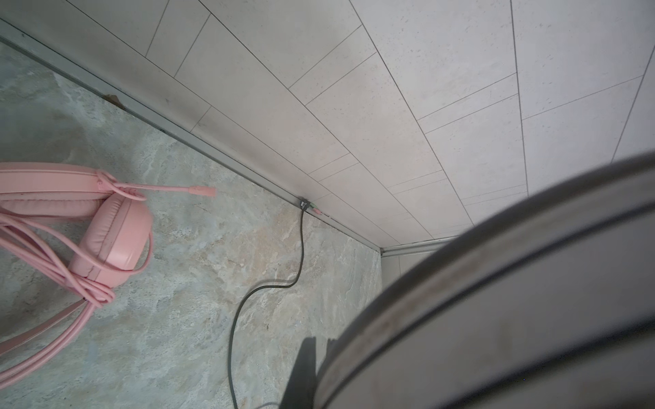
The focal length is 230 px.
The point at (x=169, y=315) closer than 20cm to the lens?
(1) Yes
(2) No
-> 2
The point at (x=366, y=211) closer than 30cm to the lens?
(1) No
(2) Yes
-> 1
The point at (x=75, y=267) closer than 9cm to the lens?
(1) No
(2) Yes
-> 1
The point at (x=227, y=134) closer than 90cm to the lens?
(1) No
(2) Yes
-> 2
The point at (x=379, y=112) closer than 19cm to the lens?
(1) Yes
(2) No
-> 2
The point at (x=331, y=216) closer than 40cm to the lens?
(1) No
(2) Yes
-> 1
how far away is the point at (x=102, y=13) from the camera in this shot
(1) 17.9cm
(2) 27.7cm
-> 2
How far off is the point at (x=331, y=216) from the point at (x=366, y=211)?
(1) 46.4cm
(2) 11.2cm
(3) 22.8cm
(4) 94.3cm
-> 2
